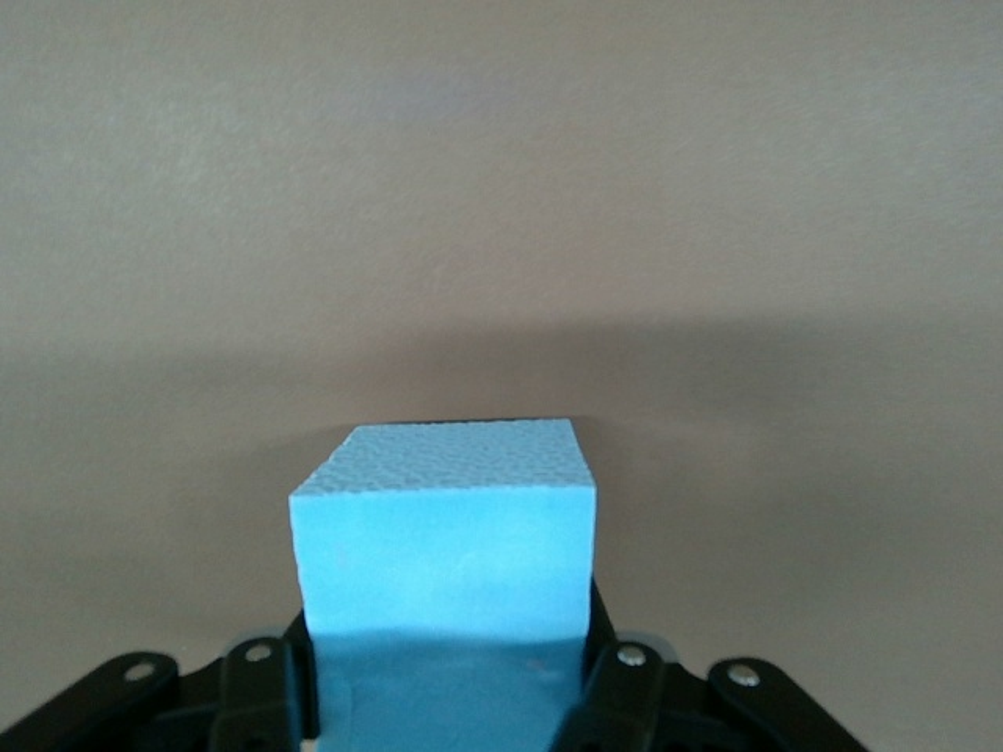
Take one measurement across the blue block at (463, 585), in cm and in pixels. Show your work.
Actual size ≈ 5.5 cm
Opposite edges: (301, 585), (588, 585)
Size in the image = 588 - 301 = 287 px
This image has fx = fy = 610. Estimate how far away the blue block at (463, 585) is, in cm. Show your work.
Distance from the camera = focal length · actual size / size in the image = 610 · 5.5 / 287 = 11.7 cm
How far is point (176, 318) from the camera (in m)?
0.17
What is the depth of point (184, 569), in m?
0.18
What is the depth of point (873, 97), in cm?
16.5
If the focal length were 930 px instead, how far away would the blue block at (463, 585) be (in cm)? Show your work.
Distance from the camera = focal length · actual size / size in the image = 930 · 5.5 / 287 = 17.8 cm
